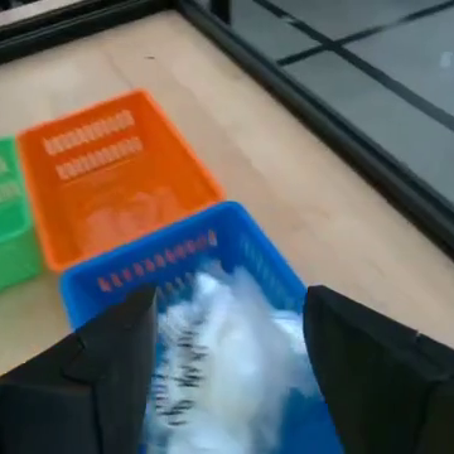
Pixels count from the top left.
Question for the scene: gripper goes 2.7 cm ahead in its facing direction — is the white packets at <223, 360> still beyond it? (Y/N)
Y.
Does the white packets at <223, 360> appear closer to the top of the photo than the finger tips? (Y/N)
N.
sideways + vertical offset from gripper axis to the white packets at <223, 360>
Right by 0.6 cm, down by 6.5 cm.
